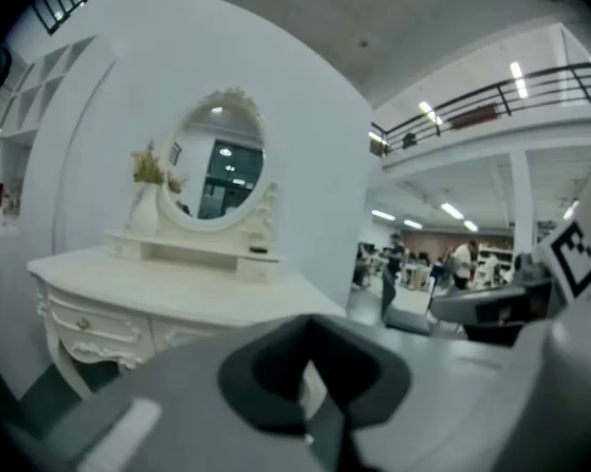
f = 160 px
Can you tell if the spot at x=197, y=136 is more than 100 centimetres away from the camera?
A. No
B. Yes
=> A
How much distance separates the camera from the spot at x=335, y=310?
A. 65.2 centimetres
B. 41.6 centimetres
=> B
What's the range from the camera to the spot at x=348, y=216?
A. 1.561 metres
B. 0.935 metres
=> B
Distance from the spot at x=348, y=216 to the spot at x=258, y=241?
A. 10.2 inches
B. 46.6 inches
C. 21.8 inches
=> C
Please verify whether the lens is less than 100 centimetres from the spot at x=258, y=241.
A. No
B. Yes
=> B
